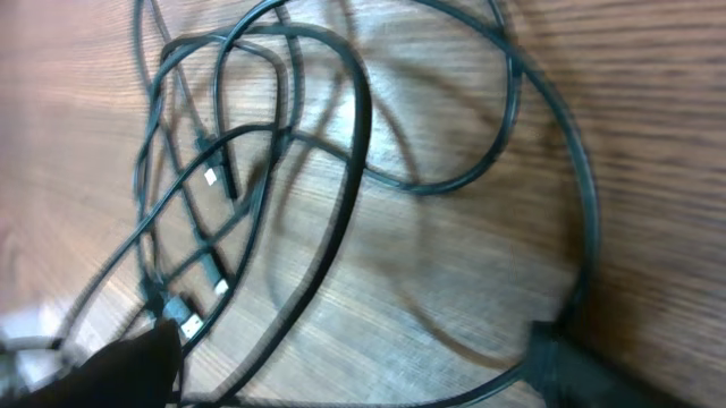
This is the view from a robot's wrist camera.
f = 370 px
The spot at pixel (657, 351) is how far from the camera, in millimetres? The camera is 87mm from the spot at pixel (657, 351).
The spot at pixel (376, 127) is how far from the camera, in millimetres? The camera is 131mm from the spot at pixel (376, 127).
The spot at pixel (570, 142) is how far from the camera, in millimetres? The camera is 95mm from the spot at pixel (570, 142).
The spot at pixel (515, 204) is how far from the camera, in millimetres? The camera is 104mm from the spot at pixel (515, 204).
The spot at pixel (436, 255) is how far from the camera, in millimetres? The camera is 120mm from the spot at pixel (436, 255).
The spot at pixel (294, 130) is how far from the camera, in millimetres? The camera is 156mm from the spot at pixel (294, 130).
